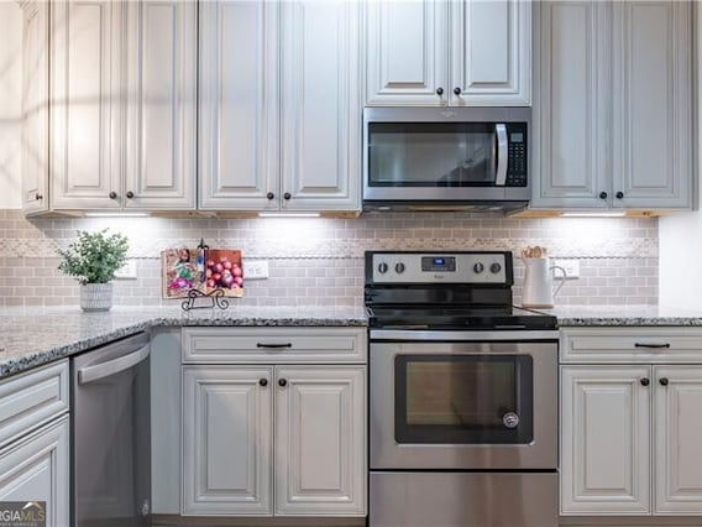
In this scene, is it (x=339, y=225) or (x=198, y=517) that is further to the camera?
(x=339, y=225)

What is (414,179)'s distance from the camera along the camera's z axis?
2247 mm

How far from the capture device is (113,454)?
1.68 meters

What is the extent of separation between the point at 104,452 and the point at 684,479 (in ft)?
7.22

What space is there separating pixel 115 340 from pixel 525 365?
156 cm

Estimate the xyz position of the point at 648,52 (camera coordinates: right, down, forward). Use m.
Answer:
(1.38, -0.98, 2.27)

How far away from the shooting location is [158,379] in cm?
207

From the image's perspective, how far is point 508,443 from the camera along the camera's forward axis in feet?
6.54

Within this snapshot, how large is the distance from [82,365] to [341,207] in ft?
4.05

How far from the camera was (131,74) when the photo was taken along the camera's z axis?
2.31m

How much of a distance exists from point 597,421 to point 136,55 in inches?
101

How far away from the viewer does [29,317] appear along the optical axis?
2.14m

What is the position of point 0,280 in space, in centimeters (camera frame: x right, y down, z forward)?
(-183, 9, 264)

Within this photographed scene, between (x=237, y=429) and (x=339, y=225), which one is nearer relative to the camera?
(x=237, y=429)

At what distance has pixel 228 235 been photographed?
262 centimetres

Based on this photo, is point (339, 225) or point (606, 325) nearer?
point (606, 325)

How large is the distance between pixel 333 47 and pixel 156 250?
4.47 feet

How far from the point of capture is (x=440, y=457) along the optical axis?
1.99 metres

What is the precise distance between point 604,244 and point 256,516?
2134 mm

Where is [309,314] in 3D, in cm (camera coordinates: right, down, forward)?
(-18, 23, 220)

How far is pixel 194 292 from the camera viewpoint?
2472 millimetres
